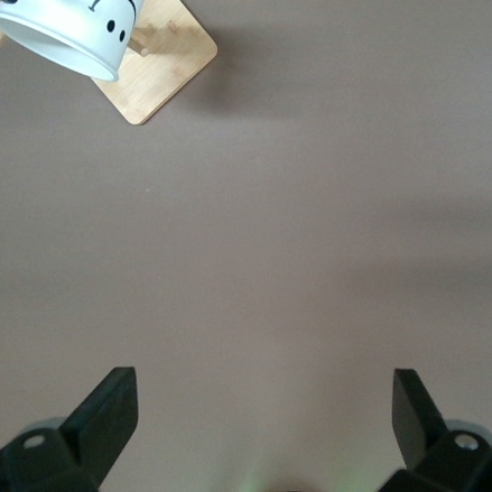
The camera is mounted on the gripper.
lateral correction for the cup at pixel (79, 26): left
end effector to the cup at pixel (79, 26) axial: 0.169 m
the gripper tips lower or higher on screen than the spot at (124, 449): higher
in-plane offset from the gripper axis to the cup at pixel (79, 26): 0.147 m left; 0.196 m up
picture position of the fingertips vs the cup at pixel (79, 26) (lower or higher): lower
